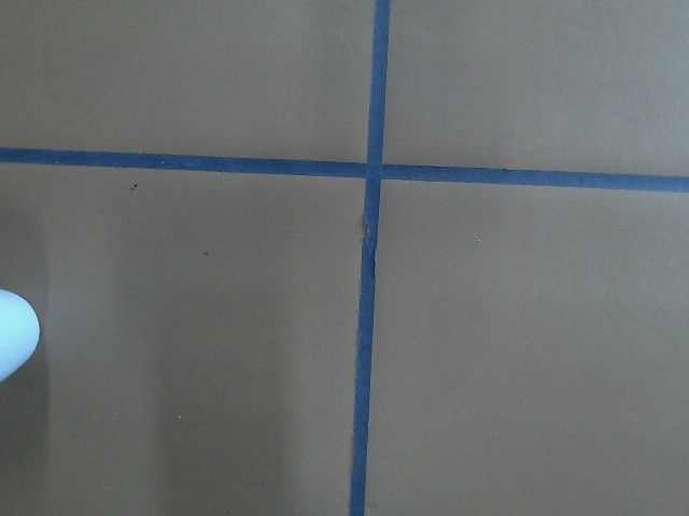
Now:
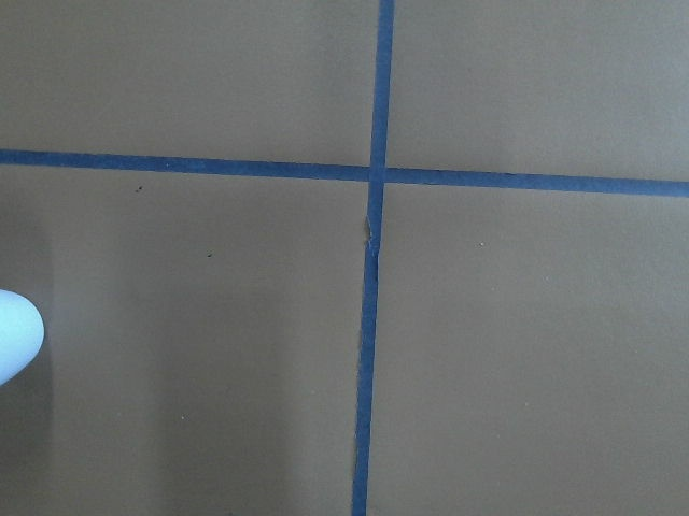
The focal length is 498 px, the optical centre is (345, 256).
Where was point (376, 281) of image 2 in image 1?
[373, 278]
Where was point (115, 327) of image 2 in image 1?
[111, 326]
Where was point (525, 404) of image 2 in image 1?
[524, 402]
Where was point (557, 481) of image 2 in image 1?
[556, 478]
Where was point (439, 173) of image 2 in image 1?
[437, 169]
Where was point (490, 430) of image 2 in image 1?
[488, 428]
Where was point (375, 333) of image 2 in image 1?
[372, 331]
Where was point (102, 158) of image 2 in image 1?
[97, 156]
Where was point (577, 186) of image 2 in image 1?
[576, 182]
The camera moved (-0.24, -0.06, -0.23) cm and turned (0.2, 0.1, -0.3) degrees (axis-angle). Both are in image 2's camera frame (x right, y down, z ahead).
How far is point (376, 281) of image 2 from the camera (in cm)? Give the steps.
Match in image 1: (373, 278)
Lens distortion: small
Without the rotation = (373, 278) rotated by (-0.2, -0.1, 0.3) degrees = (372, 280)
Parallax in x = 372 - 376 = -4 px, too small to triangulate
Estimated depth ~ 33.5 cm
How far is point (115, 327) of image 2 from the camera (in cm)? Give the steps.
Match in image 1: (111, 326)
Lens distortion: small
Without the rotation = (111, 326) rotated by (-0.2, -0.1, 0.3) degrees = (109, 327)
Parallax in x = 109 - 115 = -6 px, too small to triangulate
Estimated depth ~ 33.7 cm
